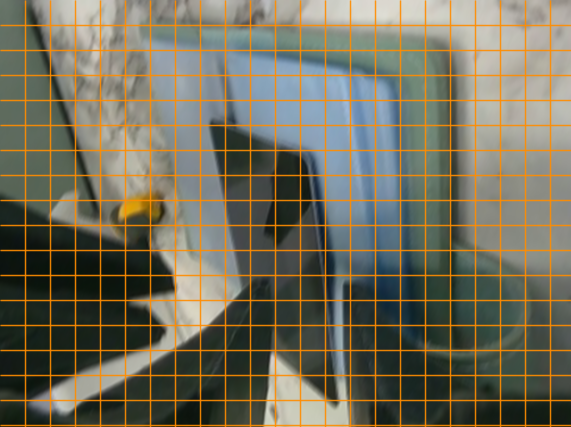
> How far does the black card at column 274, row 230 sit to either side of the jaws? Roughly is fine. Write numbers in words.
One centimetre to the left
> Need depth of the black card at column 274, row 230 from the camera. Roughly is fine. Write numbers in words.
Seventeen centimetres
